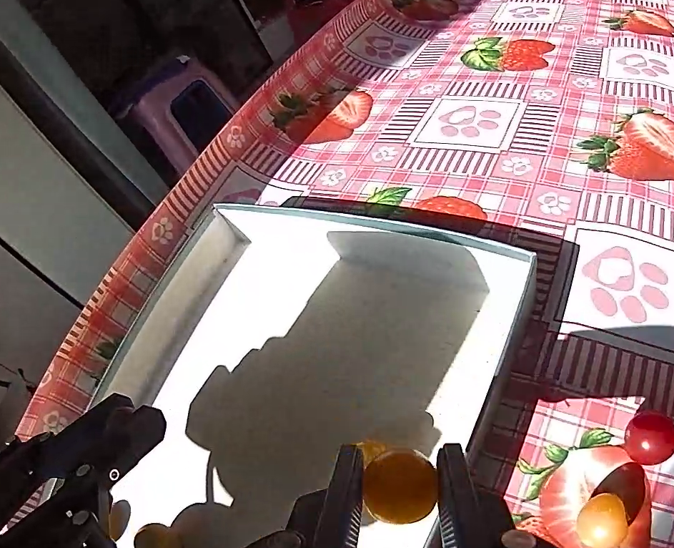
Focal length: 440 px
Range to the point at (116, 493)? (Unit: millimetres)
221 millimetres.
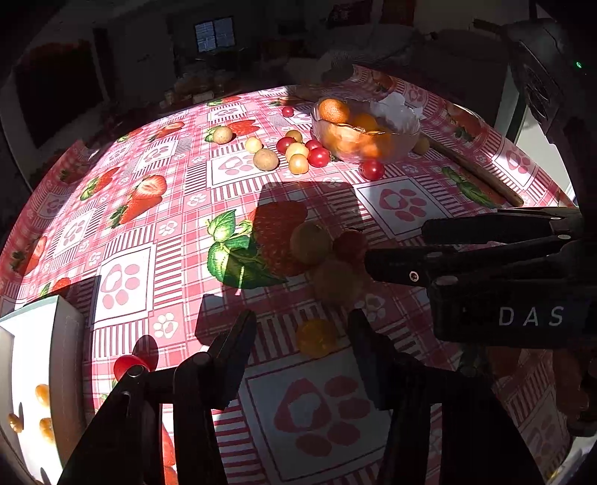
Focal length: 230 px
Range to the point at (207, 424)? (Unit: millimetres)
48 millimetres.
